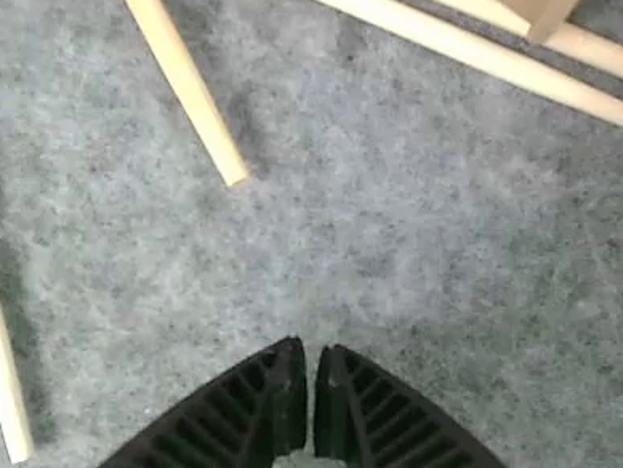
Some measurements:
Q: What's the z-distance of the point at (265, 427) from the camera?
A: About 0.119 meters.
Q: Need depth of the point at (130, 364) from the camera.
A: About 0.178 meters.
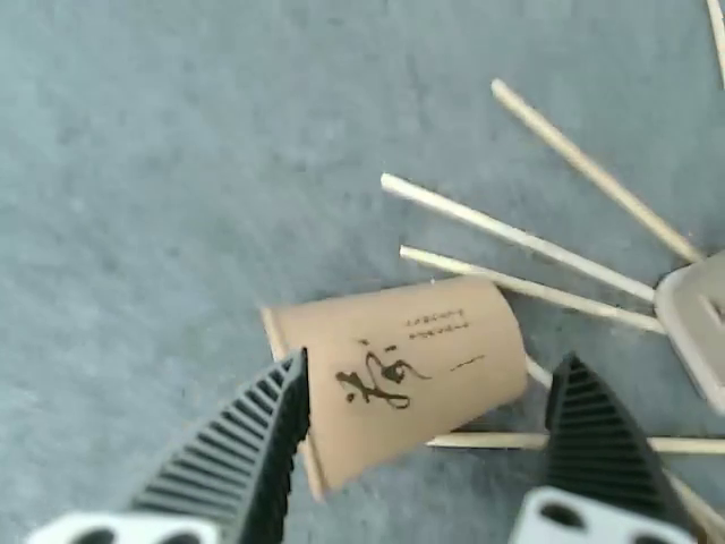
Q: What's the z-distance of the point at (192, 200) from the camera?
A: About 0.256 meters.
Q: Need depth of the point at (221, 473) from the camera.
A: About 0.087 meters.
